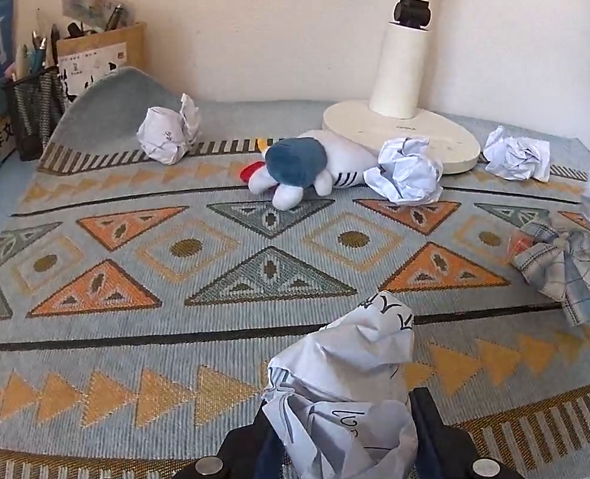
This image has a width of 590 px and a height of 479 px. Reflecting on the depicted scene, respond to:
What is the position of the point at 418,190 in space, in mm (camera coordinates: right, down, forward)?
(78, -33, 225)

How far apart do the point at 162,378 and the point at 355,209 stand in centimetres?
16.2

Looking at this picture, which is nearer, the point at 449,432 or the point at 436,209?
the point at 449,432

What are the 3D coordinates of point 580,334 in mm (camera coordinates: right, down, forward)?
(169, 50, 163)

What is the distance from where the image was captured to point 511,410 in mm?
129

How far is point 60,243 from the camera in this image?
21.4 centimetres

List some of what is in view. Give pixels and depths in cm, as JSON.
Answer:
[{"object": "crumpled paper ball", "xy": [349, 412], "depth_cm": 8.2}, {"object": "plaid bow", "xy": [564, 262], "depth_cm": 16.9}, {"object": "patterned mat", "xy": [111, 322], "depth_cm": 16.5}]

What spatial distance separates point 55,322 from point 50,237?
85mm

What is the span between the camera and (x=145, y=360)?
14.9 cm

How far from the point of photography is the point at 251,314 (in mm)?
172

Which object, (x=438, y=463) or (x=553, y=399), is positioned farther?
(x=553, y=399)

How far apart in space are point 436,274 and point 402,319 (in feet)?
0.390

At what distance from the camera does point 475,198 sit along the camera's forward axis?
27.2 centimetres

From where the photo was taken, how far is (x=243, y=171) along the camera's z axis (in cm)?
26.2

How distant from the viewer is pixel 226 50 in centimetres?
37.3

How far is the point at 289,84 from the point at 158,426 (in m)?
0.380

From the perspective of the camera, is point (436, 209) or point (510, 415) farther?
point (436, 209)

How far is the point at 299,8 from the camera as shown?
1.141ft
